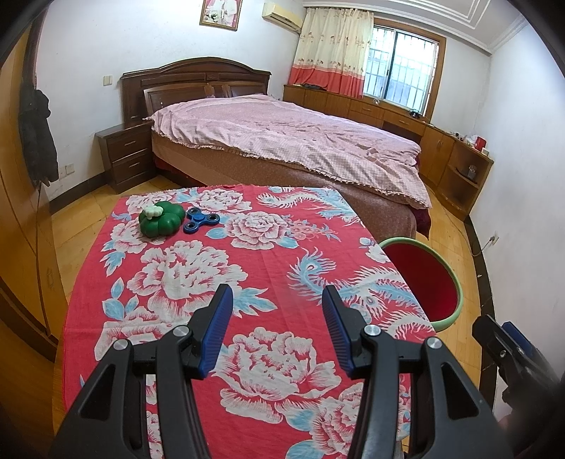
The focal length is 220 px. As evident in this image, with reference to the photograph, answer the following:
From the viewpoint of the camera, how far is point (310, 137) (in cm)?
120.9

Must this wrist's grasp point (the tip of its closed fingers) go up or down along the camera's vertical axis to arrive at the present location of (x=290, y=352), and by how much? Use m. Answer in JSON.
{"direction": "down", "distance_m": 0.105}

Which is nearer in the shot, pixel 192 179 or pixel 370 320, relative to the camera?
pixel 370 320

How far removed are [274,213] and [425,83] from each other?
3679 mm

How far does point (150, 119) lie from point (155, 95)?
312mm

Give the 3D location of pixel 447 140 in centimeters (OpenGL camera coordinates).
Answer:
(209.5, 116.0, -192.2)

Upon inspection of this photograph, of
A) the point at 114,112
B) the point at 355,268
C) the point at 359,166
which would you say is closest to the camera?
the point at 355,268

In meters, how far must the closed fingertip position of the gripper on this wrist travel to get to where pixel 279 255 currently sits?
0.221

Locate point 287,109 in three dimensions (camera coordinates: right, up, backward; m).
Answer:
(0.085, 1.299, -2.022)

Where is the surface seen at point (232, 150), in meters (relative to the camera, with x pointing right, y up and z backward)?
(-0.244, 0.429, -1.054)

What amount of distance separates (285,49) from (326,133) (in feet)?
8.115

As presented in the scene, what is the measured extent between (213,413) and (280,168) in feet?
3.054

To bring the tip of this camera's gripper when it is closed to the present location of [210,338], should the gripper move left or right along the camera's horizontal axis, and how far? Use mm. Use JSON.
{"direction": "left", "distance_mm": 27}

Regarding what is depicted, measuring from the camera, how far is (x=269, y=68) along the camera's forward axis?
253.6cm

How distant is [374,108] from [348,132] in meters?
1.567

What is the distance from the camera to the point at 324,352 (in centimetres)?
23.0

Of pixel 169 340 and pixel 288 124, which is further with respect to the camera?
pixel 288 124

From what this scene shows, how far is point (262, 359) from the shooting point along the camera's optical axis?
0.218m

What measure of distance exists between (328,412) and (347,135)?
1567mm

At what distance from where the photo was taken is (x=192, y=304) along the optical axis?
26.1 cm

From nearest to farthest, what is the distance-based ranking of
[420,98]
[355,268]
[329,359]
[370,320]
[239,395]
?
1. [239,395]
2. [329,359]
3. [370,320]
4. [355,268]
5. [420,98]

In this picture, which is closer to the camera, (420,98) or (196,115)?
(196,115)

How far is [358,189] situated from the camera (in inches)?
32.77

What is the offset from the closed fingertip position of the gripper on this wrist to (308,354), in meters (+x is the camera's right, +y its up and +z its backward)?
(0.034, -0.109, -0.097)

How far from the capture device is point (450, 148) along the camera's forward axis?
1920 mm

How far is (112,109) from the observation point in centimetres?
121.9

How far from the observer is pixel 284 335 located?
0.805 ft
